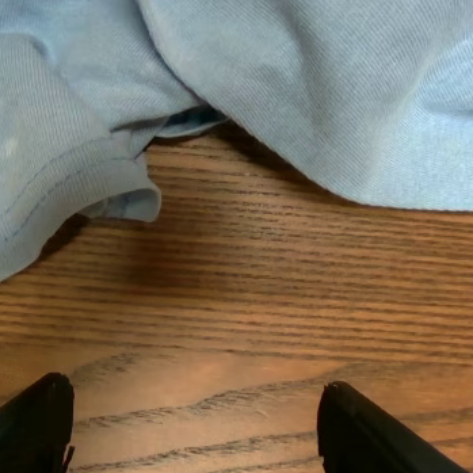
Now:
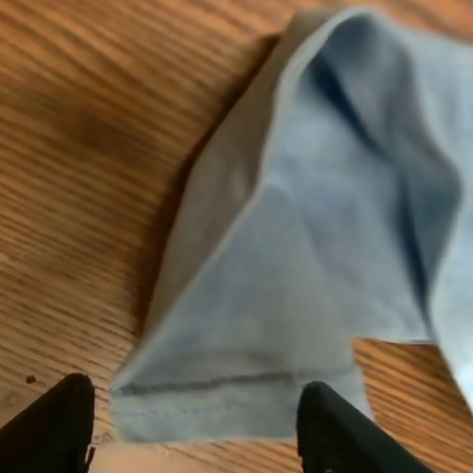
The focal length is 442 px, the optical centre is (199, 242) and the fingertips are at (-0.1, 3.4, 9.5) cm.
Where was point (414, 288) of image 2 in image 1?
[151, 51]
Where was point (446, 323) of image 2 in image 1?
[189, 67]
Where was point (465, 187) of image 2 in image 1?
out of view
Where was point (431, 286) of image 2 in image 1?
[152, 31]
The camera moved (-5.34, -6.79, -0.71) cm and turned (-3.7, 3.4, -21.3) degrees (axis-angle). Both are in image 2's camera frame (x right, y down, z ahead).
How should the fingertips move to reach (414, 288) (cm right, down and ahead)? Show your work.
Match in image 1: (151, 51)
Lens distortion: small
Without the rotation = (151, 51) rotated by (3.7, -3.4, 21.3) degrees = (204, 6)
Disparity in y = 6 - 288 = -282 px
Pixels from centre = 6 - 242 = -236 px
Depth = (focal length * move down - pixels from centre * move ahead) / disparity = (442 * (-6.79) - (-236) * (-0.71)) / (-282) = (-3001.18 - 167.56) / (-282) = -3168.74 / (-282) = 11.2 cm
Right of the camera = (x - centre x) * depth / focal length = (414 - 199) * 11.2 / 442 = 5.4 cm
Down from the camera = (y - centre y) * depth / focal length = (288 - 242) * 11.2 / 442 = 1.2 cm
Offset = (right, down, depth) - fingertips = (5.4, 1.2, 11.2) - (-0.1, 3.4, 9.5) = (5.5, -2.2, 1.7) cm
If I closed now, would that point be between the fingertips? no
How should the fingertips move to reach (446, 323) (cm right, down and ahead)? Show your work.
Match in image 1: (189, 67)
Lens distortion: small
Without the rotation = (189, 67) rotated by (3.7, -3.4, 21.3) degrees = (234, 38)
Disparity in y = 38 - 323 = -285 px
Pixels from centre = 38 - 242 = -204 px
Depth = (focal length * move down - pixels from centre * move ahead) / disparity = (442 * (-6.79) - (-204) * (-0.71)) / (-285) = (-3001.18 - 144.84) / (-285) = -3146.02 / (-285) = 11.0 cm
Right of the camera = (x - centre x) * depth / focal length = (446 - 199) * 11.0 / 442 = 6.1 cm
Down from the camera = (y - centre y) * depth / focal length = (323 - 242) * 11.0 / 442 = 2.0 cm
Offset = (right, down, depth) - fingertips = (6.1, 2.0, 11.0) - (-0.1, 3.4, 9.5) = (6.2, -1.4, 1.5) cm
If I closed now, would that point be between the fingertips? no
